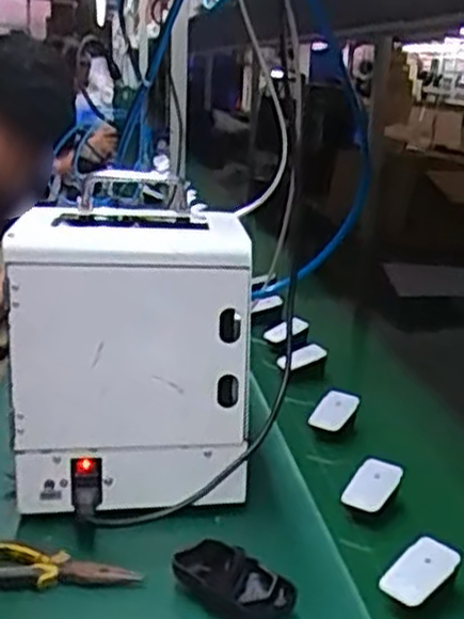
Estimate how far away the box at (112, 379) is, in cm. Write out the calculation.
Edges: (126, 208), (126, 510)
Physical span ≈ 29.3 cm
Span in the image = 510 − 208 = 302 px
Focal length ≈ 810 px
Depth = focal length × physical span ÷ span in the image = 810 × 29.3 ÷ 302 = 78.6 cm
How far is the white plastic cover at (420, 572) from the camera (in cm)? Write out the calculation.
Edges: (446, 545), (392, 599)
Physical span ≈ 6.6 cm
Span in the image = √((446 − 392)² + (599 − 545)²) = 76 px
Depth = focal length × physical span ÷ span in the image = 810 × 6.6 ÷ 76 = 70.3 cm
